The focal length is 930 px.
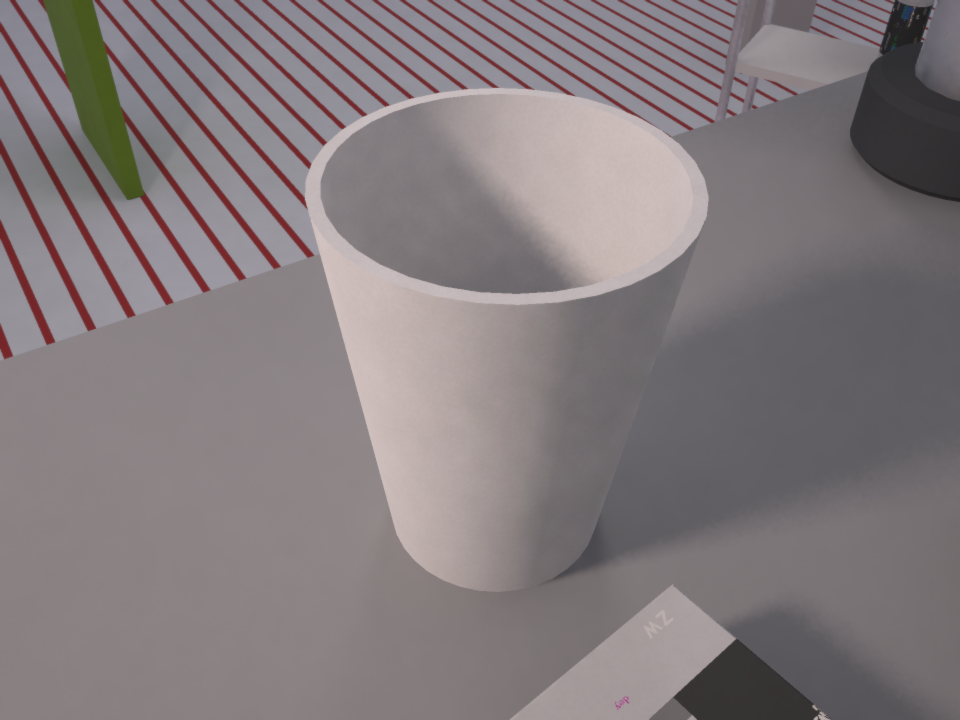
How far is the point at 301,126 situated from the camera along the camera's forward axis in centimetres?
180.8

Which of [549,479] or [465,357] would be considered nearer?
[465,357]

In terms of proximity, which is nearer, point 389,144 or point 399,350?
point 399,350

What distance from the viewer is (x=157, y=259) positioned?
4.865 ft

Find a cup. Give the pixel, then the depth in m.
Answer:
[502, 372], 0.173 m

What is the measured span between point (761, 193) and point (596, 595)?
209 mm

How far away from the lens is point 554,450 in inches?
7.66

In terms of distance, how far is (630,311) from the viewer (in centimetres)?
17.1

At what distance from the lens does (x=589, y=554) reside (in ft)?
0.811

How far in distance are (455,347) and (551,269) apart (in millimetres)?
77

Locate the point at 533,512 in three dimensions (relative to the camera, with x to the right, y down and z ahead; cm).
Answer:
(1.2, 3.4, 21.1)

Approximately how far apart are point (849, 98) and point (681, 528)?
0.923 ft

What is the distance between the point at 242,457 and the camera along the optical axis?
271 millimetres

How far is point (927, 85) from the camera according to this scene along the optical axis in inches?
14.76

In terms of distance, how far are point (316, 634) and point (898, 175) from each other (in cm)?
29.6

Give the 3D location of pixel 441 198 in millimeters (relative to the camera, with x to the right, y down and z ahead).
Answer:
(-9, -40, 229)

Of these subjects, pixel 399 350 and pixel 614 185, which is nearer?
pixel 399 350

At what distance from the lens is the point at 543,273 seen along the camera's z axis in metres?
0.242
